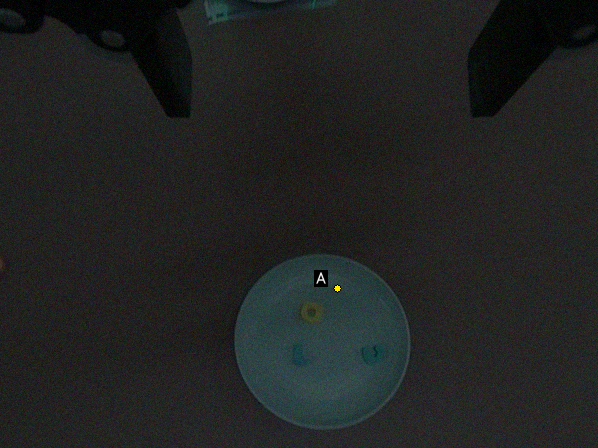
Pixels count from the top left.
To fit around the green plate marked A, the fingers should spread 196 millimeters.
